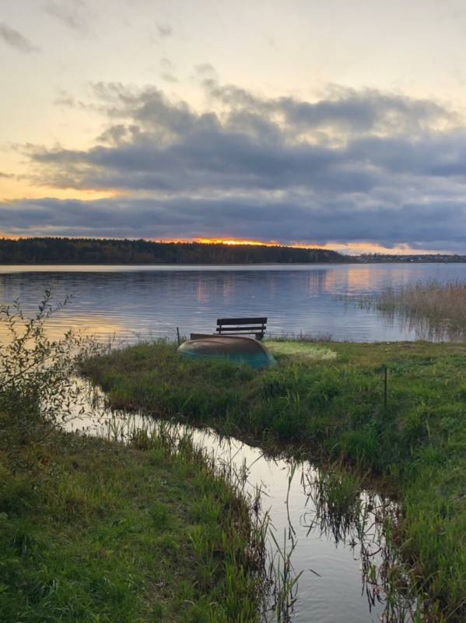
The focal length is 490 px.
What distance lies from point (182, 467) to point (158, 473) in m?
0.50

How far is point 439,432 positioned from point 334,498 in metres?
2.73

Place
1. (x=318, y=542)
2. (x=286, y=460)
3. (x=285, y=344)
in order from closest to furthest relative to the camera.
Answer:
(x=318, y=542), (x=286, y=460), (x=285, y=344)

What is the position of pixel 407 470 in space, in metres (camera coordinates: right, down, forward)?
(3.15, 2.88, 8.91)

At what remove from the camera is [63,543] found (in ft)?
18.9

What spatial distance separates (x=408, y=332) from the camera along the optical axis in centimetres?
3216

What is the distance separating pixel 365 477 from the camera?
9.11 metres

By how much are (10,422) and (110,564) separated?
224 centimetres

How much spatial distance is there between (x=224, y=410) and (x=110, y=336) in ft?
57.9

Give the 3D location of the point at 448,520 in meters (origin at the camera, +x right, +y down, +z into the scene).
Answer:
(3.04, 2.95, 6.95)

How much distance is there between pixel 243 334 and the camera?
2164cm

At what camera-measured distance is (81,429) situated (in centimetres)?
1137

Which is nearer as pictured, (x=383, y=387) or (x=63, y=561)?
(x=63, y=561)

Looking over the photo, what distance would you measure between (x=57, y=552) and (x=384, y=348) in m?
15.3

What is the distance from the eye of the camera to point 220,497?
7.94m

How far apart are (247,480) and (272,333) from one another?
2036cm

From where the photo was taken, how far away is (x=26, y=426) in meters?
6.38

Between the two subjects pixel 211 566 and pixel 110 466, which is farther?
pixel 110 466

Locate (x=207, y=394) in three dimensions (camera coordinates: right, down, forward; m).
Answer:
(-0.70, 2.27, 13.52)

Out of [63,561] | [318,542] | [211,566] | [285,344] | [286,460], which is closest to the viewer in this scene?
[63,561]

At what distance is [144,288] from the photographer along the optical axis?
76.4 metres

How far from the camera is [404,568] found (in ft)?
20.7

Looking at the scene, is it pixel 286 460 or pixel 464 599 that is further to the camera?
pixel 286 460
